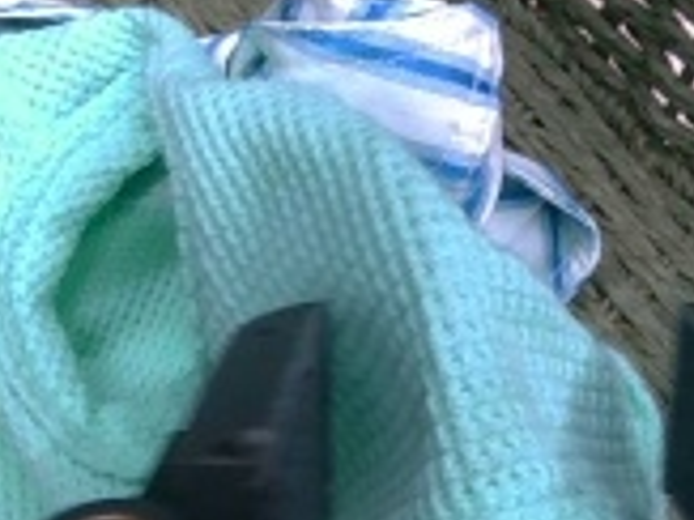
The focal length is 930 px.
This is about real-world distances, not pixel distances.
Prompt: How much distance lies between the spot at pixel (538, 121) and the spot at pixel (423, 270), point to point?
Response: A straight line from the spot at pixel (538, 121) to the spot at pixel (423, 270) would be 12.1cm long.

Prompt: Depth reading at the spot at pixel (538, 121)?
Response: The scene depth at the spot at pixel (538, 121) is 20.3cm.

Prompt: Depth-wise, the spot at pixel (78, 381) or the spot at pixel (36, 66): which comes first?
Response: Comparing how far the spot at pixel (78, 381) and the spot at pixel (36, 66) are from the camera, the nearer is the spot at pixel (78, 381).

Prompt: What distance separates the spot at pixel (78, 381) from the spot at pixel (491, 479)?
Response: The estimated distance from the spot at pixel (491, 479) to the spot at pixel (78, 381) is 8.2cm.

